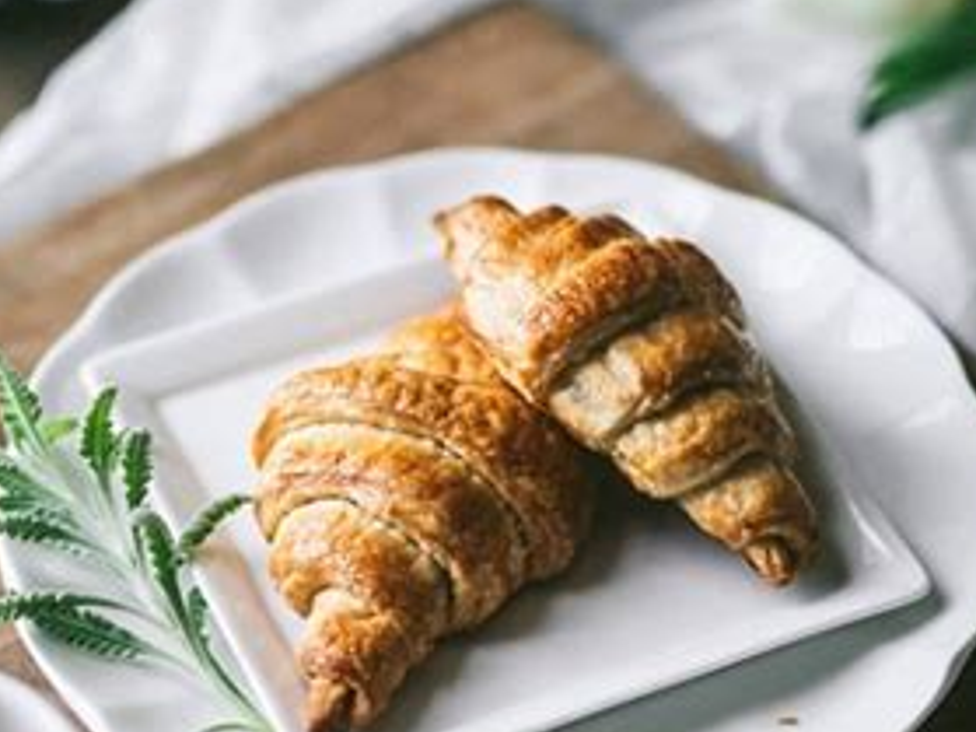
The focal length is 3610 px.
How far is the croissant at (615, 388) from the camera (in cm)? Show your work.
Edges: (439, 215), (817, 552)
True span: about 11.9 cm
Span in pixels = sqrt((817 - 439)^2 + (552 - 215)^2) = 506 px
Distance = focal length * true span / span in pixels = 3610 * 11.9 / 506 = 84.9 cm
